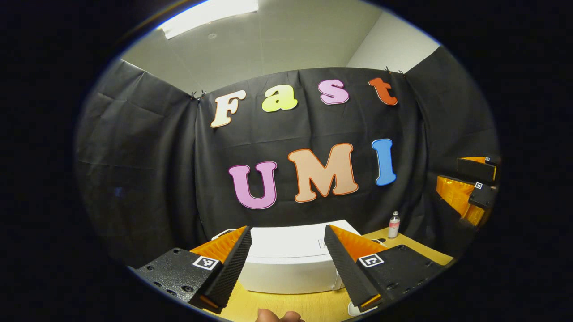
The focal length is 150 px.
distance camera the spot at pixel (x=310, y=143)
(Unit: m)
0.743m

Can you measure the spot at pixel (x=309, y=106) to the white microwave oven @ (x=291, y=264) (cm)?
84.2cm

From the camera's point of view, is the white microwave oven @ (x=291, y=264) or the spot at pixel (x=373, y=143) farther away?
the spot at pixel (x=373, y=143)

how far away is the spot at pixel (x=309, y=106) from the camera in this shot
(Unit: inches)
30.4in

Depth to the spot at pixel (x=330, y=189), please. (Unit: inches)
27.8in

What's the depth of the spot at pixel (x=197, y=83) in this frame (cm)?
165.3cm

